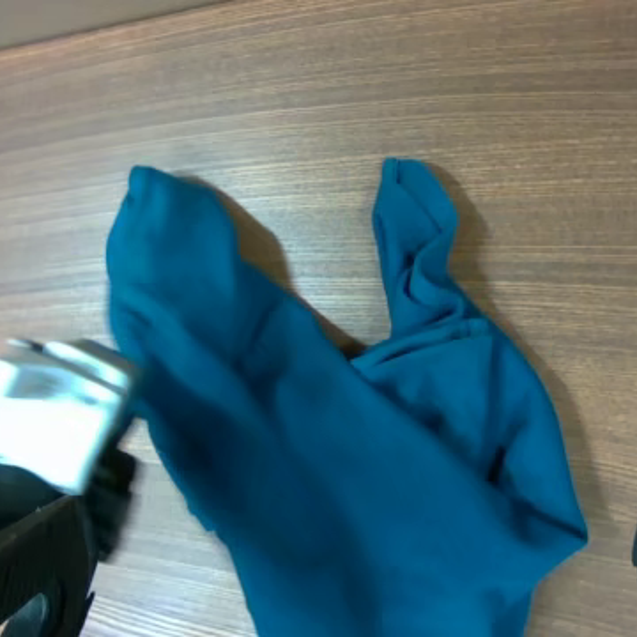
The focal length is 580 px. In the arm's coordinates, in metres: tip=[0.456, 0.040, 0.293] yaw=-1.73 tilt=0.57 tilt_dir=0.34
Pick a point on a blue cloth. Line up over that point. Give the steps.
Blue cloth: at (368, 469)
Where the gripper would land: (508, 400)
Gap right in the picture ≈ -0.090 m
Gap up in the picture ≈ -0.049 m
Picture right, in the arm's axes = (cos(yaw), sin(yaw)) = (cos(-1.73), sin(-1.73)) = (-0.159, -0.987)
Picture up, in the arm's axes = (-sin(yaw), cos(yaw)) = (0.987, -0.159)
Move = gap right · picture right + gap up · picture up = -0.090 · (-0.159, -0.987) + (-0.049) · (0.987, -0.159) = (-0.034, 0.097) m
Target = tip + move = (0.456, 0.040) + (-0.034, 0.097) = (0.422, 0.137) m
Length of the move = √((-0.034)² + 0.097²) = 0.103 m
Already lined up (within 0.02 m)? 0.103 ≥ 0.02, so no
